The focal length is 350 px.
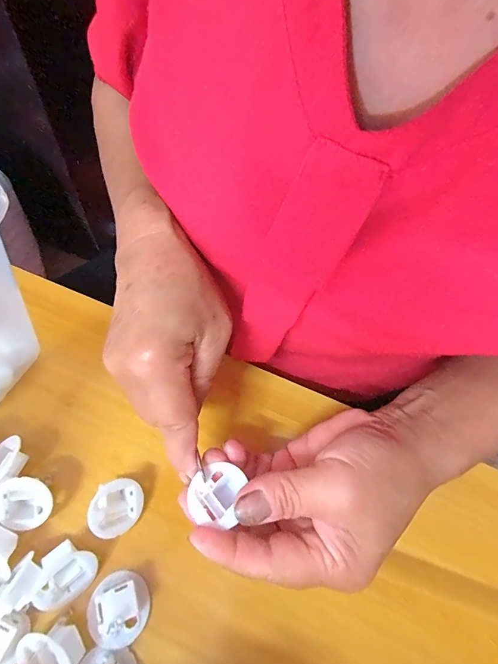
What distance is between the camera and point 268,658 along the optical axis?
0.211m

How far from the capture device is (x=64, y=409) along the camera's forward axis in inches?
10.04

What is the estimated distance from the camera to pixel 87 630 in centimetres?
19.7

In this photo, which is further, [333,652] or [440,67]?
[333,652]

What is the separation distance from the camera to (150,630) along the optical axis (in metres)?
0.205

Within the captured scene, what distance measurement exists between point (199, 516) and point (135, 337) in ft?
0.321

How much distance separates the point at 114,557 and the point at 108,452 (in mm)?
62

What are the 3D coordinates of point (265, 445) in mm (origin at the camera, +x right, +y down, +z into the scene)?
(11, 80, 257)

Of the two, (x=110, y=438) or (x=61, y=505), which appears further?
(x=110, y=438)

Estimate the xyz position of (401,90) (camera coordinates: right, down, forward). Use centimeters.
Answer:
(5.9, -9.4, 13.3)

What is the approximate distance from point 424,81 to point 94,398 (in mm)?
268

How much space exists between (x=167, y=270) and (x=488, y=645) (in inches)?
11.33

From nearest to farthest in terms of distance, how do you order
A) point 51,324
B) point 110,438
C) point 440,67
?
point 440,67 → point 110,438 → point 51,324

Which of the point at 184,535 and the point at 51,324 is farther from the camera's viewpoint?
the point at 51,324

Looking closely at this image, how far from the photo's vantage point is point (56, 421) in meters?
0.250

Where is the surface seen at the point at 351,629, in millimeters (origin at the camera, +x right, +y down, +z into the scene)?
(60, 176, 225)

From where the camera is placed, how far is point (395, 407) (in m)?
0.226

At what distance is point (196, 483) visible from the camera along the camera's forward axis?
0.643 ft

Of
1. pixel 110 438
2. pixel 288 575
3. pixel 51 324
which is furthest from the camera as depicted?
pixel 51 324

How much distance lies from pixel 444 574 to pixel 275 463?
136 mm

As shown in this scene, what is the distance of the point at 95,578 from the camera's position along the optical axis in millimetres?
208

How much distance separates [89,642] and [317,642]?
0.129 metres

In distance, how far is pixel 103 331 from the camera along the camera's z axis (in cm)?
29.2
